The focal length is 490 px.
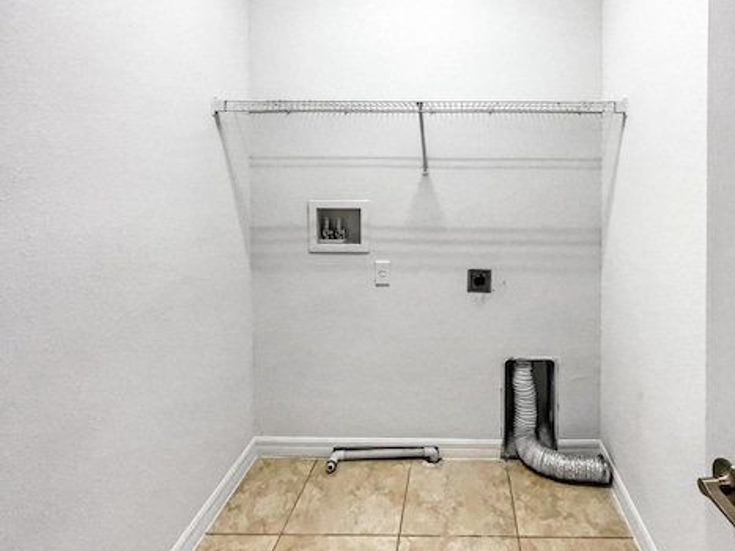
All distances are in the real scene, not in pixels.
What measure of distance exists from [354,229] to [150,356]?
3.49 ft

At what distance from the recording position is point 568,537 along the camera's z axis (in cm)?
165

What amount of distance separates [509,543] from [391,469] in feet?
2.11

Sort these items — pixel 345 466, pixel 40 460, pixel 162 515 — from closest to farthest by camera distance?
pixel 40 460 < pixel 162 515 < pixel 345 466

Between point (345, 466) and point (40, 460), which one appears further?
point (345, 466)

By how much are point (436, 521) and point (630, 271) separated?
1154 mm

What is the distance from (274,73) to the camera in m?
2.21

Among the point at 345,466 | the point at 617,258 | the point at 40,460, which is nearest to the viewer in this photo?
the point at 40,460

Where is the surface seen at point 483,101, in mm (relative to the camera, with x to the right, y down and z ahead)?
(493, -732, 1997)

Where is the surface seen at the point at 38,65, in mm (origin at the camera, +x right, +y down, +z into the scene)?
(-684, -441, 1063)

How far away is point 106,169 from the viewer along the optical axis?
1.27 meters

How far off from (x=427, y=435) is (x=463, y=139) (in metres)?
1.37

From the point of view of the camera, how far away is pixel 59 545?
1.14 metres

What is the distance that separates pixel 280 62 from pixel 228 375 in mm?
1390

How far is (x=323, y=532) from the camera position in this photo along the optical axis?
5.77ft

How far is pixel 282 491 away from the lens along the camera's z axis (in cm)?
204

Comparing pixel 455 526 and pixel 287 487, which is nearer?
pixel 455 526

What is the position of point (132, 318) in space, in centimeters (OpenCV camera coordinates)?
(-64, 12, 139)

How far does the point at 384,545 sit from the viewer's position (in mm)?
1669

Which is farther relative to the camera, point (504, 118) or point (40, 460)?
point (504, 118)

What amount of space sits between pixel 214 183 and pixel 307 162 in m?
0.48

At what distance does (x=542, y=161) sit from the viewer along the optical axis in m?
2.10

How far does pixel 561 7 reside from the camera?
2045mm
